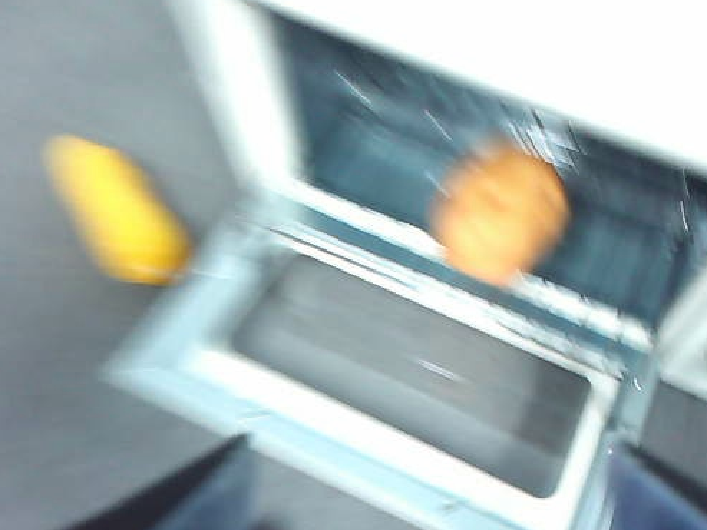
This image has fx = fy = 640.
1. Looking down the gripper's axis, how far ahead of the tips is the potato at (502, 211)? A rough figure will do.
22 cm
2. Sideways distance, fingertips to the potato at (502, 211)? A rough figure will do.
right 3 cm
